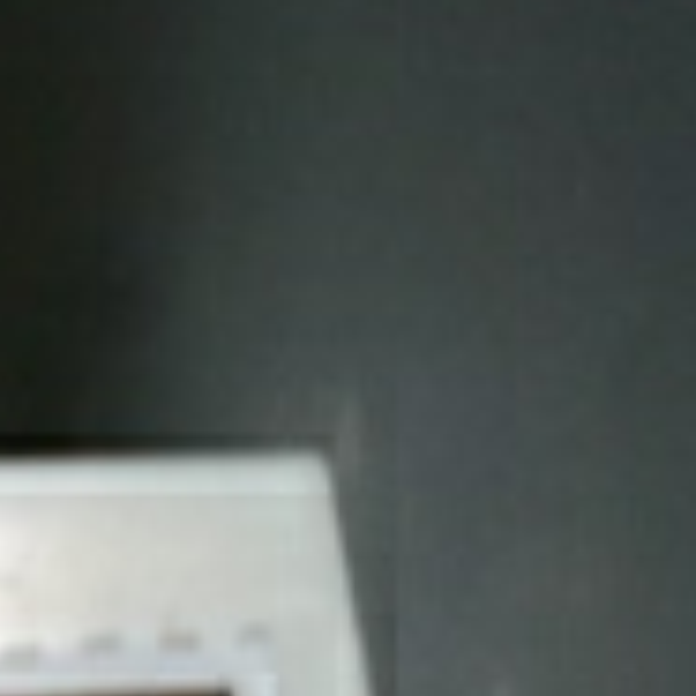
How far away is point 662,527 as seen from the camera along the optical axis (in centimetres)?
15.0

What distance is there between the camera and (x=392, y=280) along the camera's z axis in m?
0.136

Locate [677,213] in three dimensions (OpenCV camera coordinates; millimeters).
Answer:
(37, -9, 141)

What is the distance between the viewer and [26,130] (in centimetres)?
12.5

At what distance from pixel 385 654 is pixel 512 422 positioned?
0.073 feet

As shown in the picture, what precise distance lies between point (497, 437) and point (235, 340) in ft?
0.105

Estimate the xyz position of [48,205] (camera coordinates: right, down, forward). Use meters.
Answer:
(-0.033, -0.009, 0.127)

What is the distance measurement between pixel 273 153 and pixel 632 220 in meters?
0.041

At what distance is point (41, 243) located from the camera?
0.128 m

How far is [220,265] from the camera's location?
13.2 cm

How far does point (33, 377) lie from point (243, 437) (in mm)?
25

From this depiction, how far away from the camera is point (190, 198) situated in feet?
0.426

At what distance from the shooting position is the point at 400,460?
0.142 m

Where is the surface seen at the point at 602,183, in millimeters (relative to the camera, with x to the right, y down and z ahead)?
(28, -10, 138)

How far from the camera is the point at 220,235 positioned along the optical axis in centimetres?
13.1

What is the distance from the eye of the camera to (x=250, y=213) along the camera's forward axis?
0.131 meters
